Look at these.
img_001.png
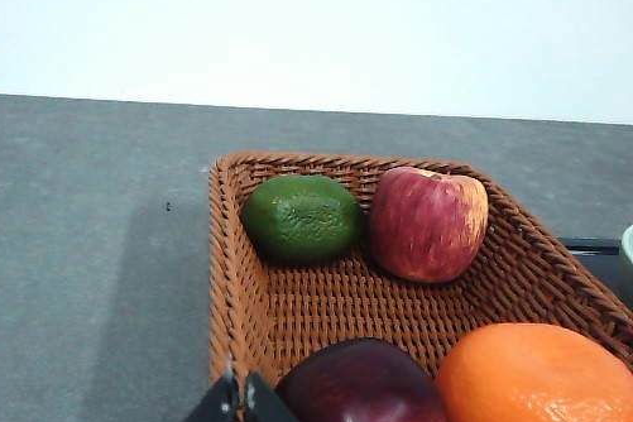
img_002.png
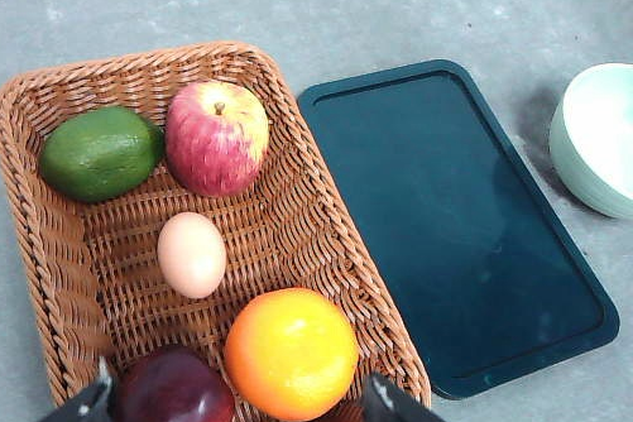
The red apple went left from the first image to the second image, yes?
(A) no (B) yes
(B)
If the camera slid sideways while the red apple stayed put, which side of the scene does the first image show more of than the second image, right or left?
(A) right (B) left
(B)
